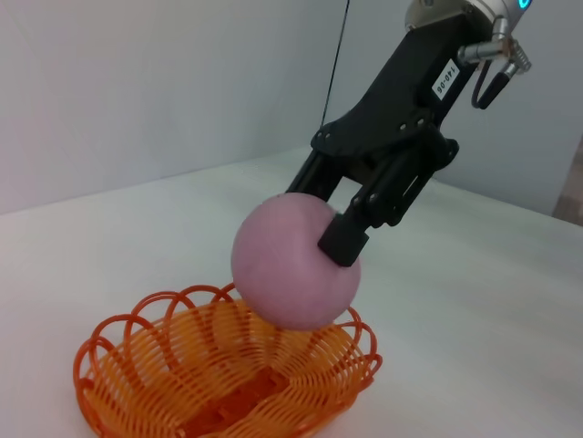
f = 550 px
Q1. What's the distance to the spot at pixel [269, 61] from the camera position? In centimeters, please. Number only.
A1. 72

Q2. Is the spot at pixel [530, 19] more remote from the camera than the spot at pixel [529, 421]? True or false?
A2. true

Q3. Does the spot at pixel [371, 204] fall at a range of less than 54cm from the camera? True or false?
A3. true

Q4. quick q: the spot at pixel [381, 60] farther from cam than the spot at pixel [570, 55]? True or false?
A4. true

Q5. What's the camera depth reading for the spot at pixel [501, 297]? In centimeters, please. Number only.
A5. 49

Q6. Distance, the spot at pixel [501, 297] to the spot at pixel [529, 421]? In centimeters, please. Number only.
A6. 17

